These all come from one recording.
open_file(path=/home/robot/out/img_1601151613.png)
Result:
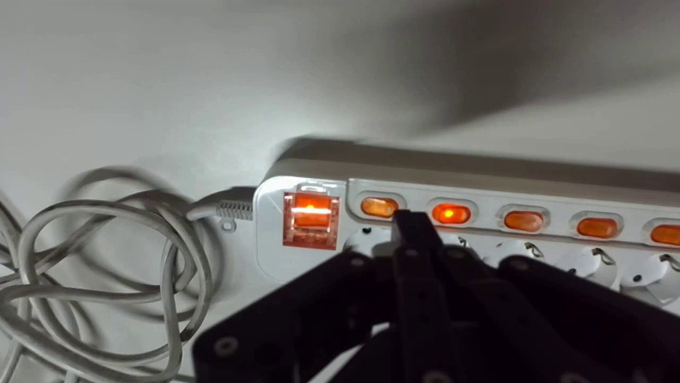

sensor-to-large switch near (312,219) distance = 23.5 centimetres.
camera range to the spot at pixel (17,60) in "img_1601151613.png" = 24.5 centimetres.
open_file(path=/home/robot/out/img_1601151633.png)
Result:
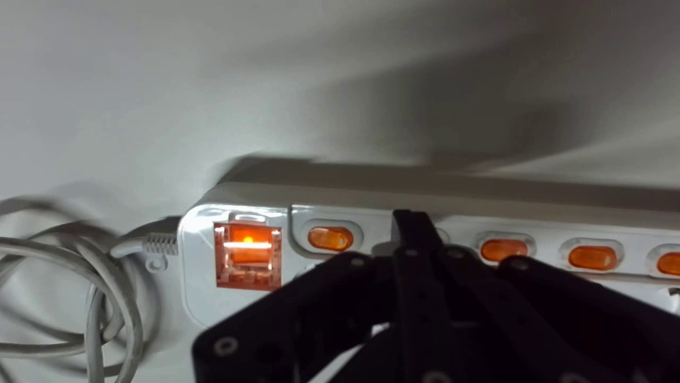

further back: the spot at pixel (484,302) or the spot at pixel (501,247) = The spot at pixel (501,247).
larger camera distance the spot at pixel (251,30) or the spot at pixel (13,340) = The spot at pixel (13,340).
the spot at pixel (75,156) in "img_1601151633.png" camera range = 22.0 centimetres.
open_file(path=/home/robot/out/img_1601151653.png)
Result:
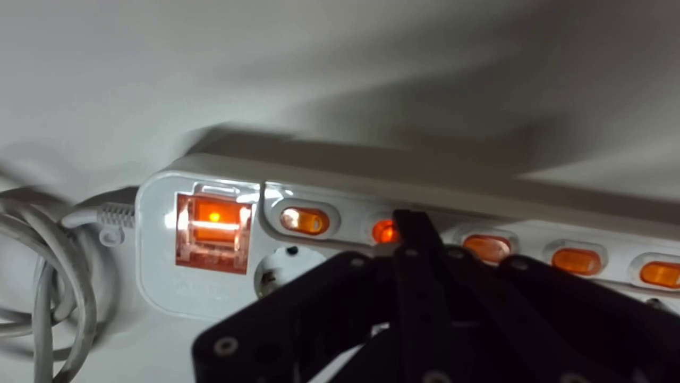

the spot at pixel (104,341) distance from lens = 24.0 centimetres.
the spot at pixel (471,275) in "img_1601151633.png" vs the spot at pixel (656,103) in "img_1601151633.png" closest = The spot at pixel (471,275) in "img_1601151633.png".
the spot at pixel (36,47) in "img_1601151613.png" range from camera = 24.1 centimetres.
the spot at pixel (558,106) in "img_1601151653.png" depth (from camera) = 19.4 centimetres.
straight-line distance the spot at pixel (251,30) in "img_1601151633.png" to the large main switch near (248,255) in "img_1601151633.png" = 11.3 centimetres.
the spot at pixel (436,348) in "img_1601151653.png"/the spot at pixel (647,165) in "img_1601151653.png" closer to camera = The spot at pixel (436,348) in "img_1601151653.png".
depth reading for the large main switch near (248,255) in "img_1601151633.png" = 19.5 centimetres.
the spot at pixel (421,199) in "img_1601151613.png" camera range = 22.8 centimetres.
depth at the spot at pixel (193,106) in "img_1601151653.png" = 19.6 centimetres.
